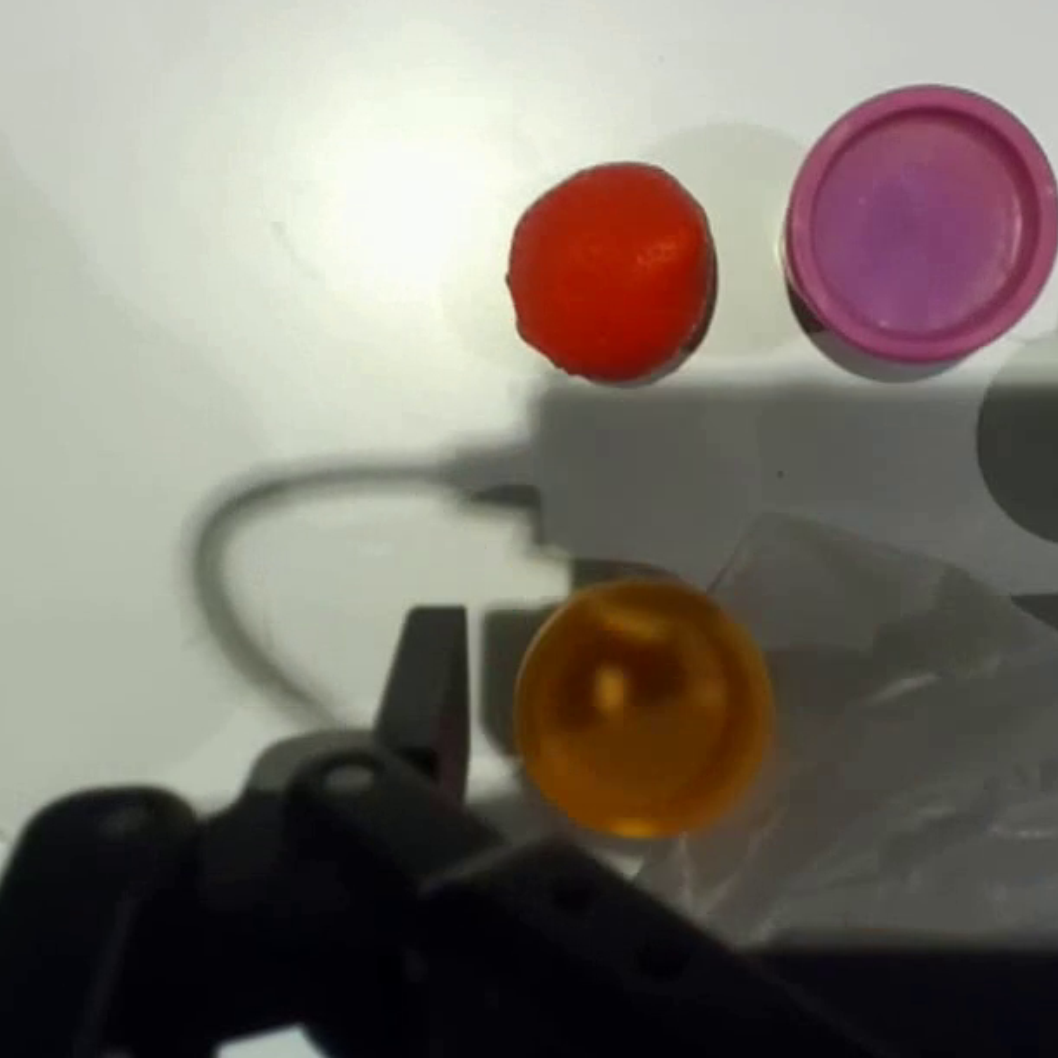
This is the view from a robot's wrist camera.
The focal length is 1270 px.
Any idea how wide the orange pot is?
A. 16 mm
B. 28 mm
C. 88 mm
D. 50 mm
D
